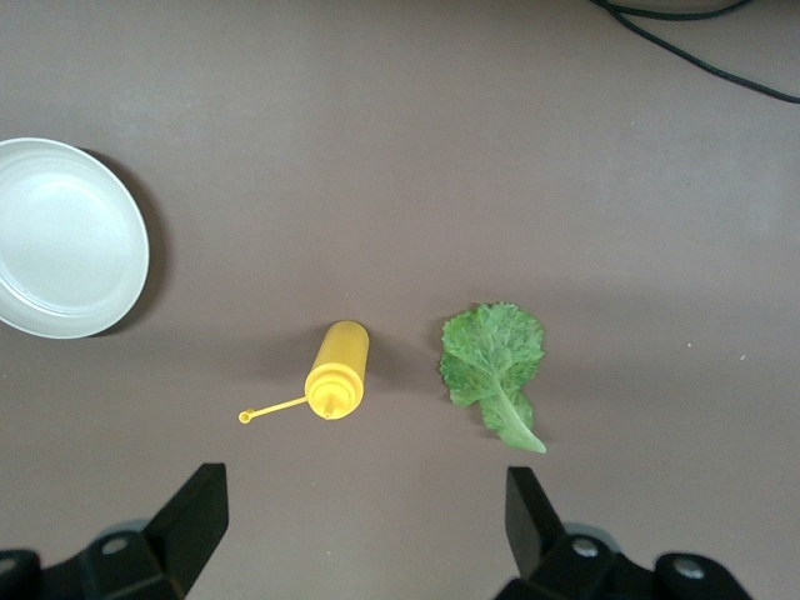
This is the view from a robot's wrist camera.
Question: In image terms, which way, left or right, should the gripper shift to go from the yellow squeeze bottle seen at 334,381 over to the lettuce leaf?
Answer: right

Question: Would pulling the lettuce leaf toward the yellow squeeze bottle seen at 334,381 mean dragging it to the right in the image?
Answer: no

